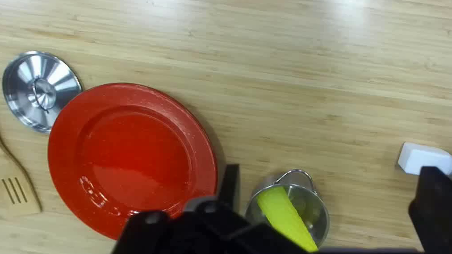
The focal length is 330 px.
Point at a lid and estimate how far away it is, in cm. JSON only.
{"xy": [40, 84], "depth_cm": 46.7}
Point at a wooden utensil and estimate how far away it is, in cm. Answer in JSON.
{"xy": [14, 188], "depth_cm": 52.1}
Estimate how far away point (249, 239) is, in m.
0.091
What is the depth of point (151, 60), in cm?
45.5
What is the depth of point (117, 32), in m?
0.447
